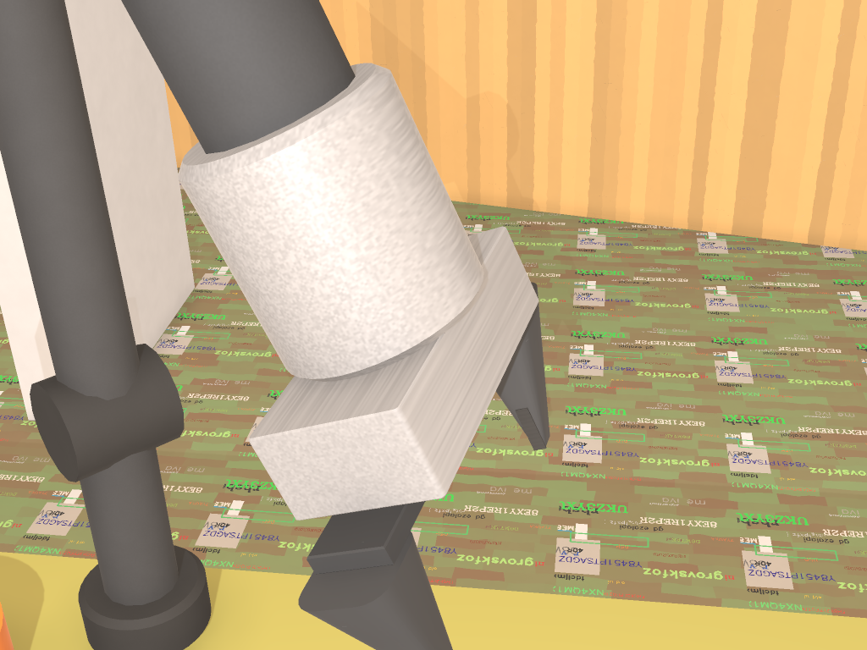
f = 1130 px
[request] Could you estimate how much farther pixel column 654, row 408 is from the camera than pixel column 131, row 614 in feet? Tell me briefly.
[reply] It's 5 feet farther away.
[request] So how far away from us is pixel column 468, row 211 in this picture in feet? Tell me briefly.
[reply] About 10 feet.
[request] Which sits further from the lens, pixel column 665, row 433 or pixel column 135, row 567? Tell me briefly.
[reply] I think pixel column 665, row 433.
